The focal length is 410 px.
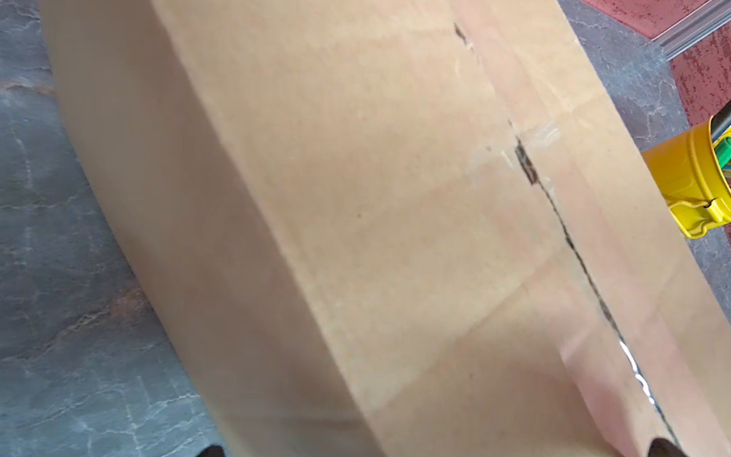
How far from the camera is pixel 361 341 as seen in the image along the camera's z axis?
7.1 centimetres

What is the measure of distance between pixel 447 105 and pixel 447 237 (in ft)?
0.10

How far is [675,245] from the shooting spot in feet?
0.42

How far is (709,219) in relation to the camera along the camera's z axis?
1.049ft

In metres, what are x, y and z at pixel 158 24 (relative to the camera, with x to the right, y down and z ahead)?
(-0.033, -0.031, 0.075)

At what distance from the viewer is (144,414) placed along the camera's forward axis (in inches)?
7.77

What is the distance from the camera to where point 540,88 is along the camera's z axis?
4.54 inches

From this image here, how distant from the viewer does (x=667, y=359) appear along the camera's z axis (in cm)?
10.6

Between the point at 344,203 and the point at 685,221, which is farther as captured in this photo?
the point at 685,221

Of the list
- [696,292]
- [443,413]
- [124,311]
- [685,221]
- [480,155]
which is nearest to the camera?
[443,413]

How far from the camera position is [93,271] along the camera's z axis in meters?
0.21

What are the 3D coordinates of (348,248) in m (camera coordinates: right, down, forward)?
(-0.002, 0.003, 0.075)

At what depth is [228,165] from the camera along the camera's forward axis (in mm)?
74

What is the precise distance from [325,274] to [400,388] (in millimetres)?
22

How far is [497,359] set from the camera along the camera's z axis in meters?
0.08

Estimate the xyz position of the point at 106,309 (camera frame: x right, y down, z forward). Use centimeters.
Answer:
(-11.0, 3.3, 20.4)

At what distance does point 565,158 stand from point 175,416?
0.628 ft

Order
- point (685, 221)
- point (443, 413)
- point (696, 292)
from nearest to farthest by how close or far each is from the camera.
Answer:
point (443, 413) < point (696, 292) < point (685, 221)

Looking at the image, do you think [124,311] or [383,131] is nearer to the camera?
[383,131]

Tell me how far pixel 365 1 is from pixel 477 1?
0.130 feet

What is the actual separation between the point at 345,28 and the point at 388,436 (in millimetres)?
74

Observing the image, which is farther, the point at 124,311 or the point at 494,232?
the point at 124,311

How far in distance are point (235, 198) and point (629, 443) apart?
0.326 feet
